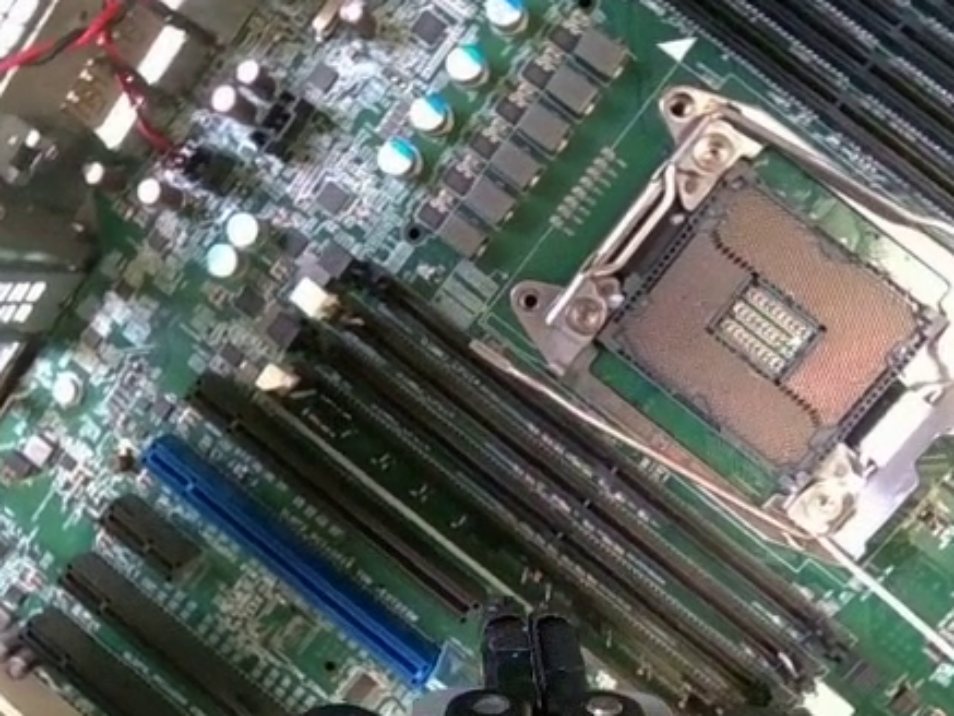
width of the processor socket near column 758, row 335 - 0.087 m.
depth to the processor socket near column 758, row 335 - 0.200 m.
